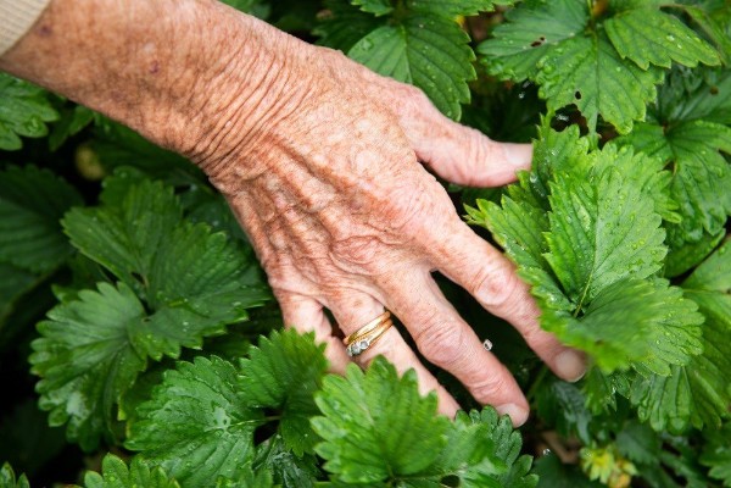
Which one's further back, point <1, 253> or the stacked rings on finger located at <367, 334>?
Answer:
My answer is point <1, 253>.
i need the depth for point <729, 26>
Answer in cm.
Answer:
Somewhere near 48.6 cm.
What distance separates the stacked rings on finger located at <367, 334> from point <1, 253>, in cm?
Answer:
23.2 cm
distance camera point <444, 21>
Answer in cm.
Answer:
48.1 cm from the camera.
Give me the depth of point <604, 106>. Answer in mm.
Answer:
460 mm or so.
